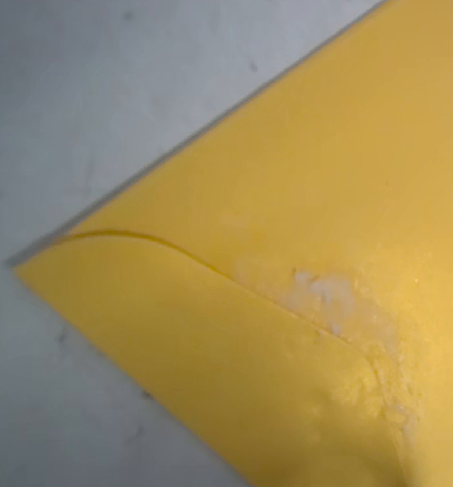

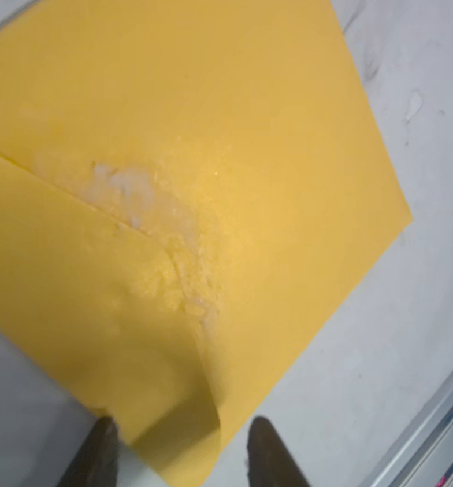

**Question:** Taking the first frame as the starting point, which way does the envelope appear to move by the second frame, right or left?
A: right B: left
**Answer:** B

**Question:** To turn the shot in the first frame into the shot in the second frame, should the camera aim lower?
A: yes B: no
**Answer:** A

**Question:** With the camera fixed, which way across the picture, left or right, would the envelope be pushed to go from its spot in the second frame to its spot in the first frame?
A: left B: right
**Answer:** B

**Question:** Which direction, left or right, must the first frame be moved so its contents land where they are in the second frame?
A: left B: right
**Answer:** A

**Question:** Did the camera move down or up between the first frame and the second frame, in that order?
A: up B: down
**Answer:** B

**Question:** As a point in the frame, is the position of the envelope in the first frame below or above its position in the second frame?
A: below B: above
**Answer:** A

